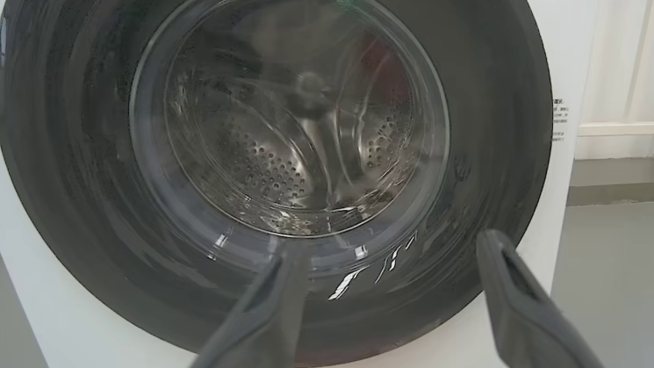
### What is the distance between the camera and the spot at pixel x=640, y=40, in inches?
Somewhere near 43.7 inches.

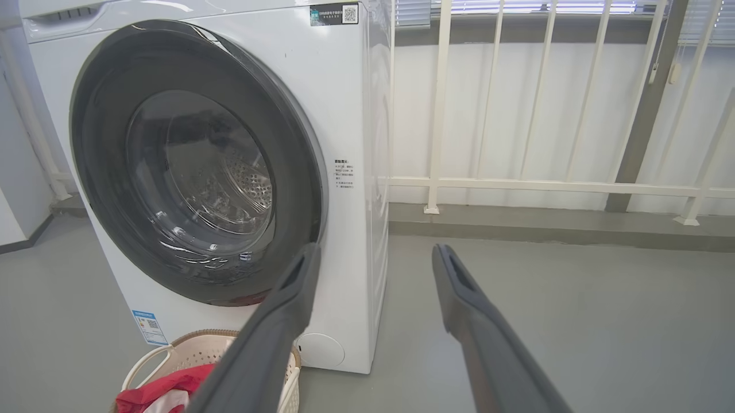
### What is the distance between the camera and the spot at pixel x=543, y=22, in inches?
Somewhere near 37.8 inches.

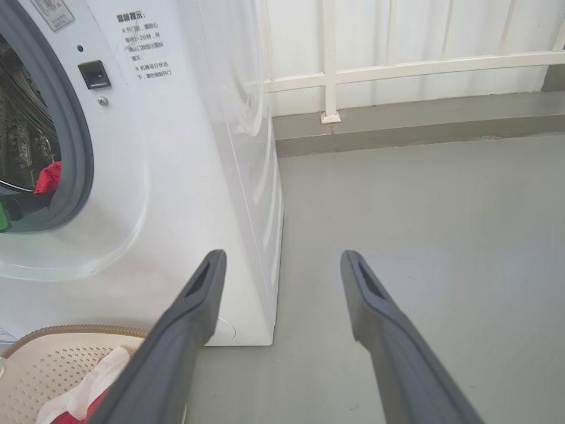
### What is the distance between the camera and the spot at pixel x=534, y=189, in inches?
Somewhere near 27.5 inches.

